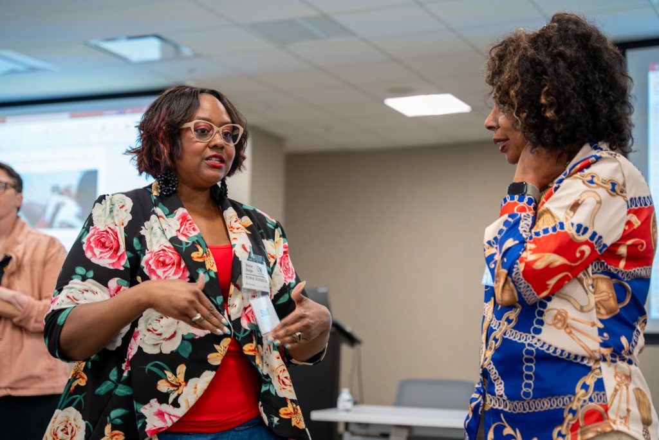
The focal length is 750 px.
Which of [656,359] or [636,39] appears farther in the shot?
[656,359]

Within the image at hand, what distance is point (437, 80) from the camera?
6.30 m

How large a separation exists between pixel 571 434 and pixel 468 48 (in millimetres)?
4539

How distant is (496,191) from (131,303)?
7357mm

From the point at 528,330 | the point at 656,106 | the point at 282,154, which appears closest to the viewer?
the point at 528,330

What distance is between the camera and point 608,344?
1303 mm

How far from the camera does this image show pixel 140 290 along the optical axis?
1.40m

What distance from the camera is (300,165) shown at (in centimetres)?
955

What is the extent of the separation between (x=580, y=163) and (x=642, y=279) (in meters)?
0.24

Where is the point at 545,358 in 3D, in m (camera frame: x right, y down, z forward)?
(0.38, 0.24, 1.32)

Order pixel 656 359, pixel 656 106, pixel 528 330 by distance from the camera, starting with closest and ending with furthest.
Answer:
pixel 528 330, pixel 656 106, pixel 656 359

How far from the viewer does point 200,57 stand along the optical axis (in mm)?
5824

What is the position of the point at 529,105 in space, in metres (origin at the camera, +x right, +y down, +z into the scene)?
(0.38, -0.22, 1.43)

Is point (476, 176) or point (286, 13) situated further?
point (476, 176)

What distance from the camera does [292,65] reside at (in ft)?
19.5

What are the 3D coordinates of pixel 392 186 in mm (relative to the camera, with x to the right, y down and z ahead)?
(748, -399, 9000)

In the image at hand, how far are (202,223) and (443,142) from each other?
23.6 ft

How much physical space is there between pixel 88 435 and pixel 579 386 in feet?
3.05

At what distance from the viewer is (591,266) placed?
1345 millimetres

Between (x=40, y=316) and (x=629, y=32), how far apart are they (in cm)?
426

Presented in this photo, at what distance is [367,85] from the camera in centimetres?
641

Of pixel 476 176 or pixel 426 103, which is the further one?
pixel 476 176

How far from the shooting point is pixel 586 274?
1.33 metres
